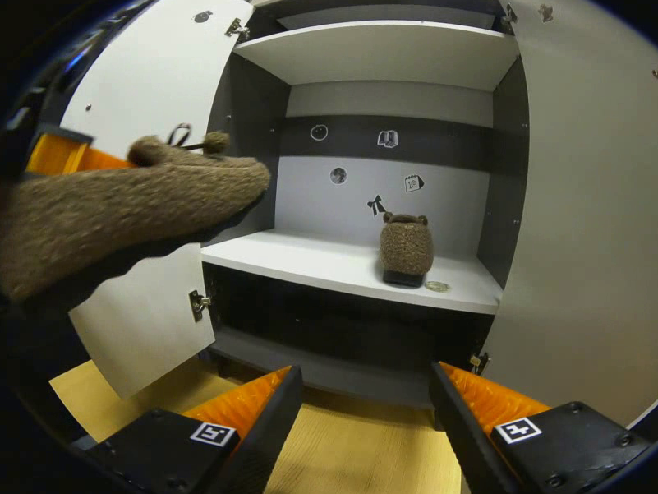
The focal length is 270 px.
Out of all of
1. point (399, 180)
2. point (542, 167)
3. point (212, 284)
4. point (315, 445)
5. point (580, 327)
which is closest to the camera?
point (580, 327)

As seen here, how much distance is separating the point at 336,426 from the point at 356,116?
739 mm

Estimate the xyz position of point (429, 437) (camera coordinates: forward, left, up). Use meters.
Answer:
(0.337, -0.170, -0.403)

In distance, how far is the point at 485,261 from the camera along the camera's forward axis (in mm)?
440

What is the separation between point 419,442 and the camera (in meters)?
0.328

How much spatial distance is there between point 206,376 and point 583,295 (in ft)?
2.212

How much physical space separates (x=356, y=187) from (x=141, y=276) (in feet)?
1.546

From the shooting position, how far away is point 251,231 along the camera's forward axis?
57.9 centimetres

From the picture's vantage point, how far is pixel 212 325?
1.534ft

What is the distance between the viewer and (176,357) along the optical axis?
1.173ft

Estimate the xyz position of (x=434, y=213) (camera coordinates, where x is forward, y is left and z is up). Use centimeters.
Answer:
(52.9, -22.6, 8.4)

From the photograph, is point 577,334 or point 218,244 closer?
point 577,334

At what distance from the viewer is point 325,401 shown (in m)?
0.455

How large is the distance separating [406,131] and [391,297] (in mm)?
418

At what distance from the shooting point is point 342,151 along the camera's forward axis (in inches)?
22.36

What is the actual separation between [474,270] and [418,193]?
22.6cm

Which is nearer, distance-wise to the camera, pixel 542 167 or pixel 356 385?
pixel 542 167

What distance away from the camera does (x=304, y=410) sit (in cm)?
42.7

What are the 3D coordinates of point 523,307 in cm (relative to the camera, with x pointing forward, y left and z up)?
(20.6, -19.4, -6.9)

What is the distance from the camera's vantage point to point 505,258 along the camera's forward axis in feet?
1.074

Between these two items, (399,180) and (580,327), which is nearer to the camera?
(580,327)

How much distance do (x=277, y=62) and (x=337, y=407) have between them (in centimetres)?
83.1

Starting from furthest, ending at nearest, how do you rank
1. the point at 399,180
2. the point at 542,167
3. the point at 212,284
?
the point at 399,180 → the point at 212,284 → the point at 542,167
